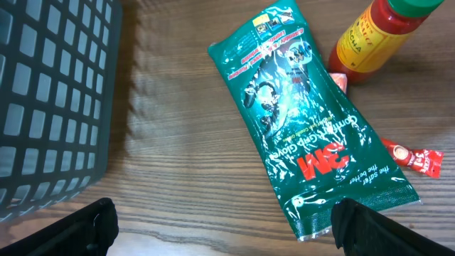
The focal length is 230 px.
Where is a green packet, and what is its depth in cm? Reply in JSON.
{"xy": [329, 163], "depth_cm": 27.2}
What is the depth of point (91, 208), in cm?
8.1
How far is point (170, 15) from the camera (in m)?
0.38
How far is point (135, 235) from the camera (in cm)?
33.4
